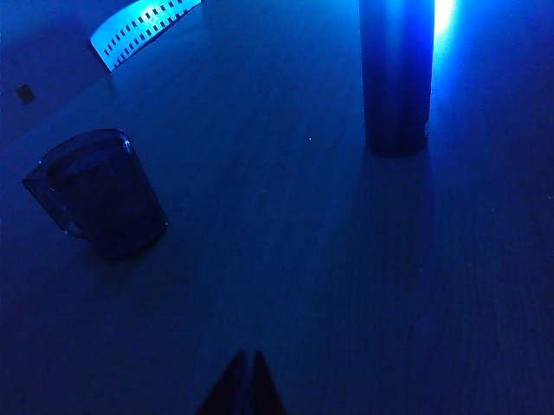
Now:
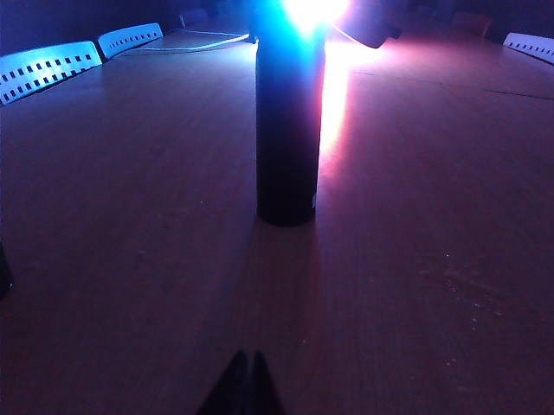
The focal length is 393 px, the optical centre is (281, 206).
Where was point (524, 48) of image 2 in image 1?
out of view
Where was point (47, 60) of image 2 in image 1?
[153, 8]
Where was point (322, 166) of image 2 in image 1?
[435, 86]
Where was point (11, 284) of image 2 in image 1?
[166, 223]
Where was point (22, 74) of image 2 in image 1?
[135, 26]
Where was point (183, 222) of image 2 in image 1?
[296, 160]
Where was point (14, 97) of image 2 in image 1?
[132, 50]
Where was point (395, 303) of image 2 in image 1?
[518, 231]
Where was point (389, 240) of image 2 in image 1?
[514, 164]
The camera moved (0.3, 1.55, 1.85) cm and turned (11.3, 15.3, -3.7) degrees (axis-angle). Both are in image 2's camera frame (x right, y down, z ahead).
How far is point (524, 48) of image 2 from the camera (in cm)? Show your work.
Same point in image 1: out of view, so can't triangulate
Depth ≈ 150.8 cm
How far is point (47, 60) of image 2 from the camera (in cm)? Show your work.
Same point in image 1: (153, 8)
Lens distortion: small
Without the rotation = (153, 8) rotated by (-11.3, -15.3, 3.7) degrees = (51, 68)
Shift in y = 68 - 60 = 8 px, too small to triangulate
Depth ≈ 99.4 cm
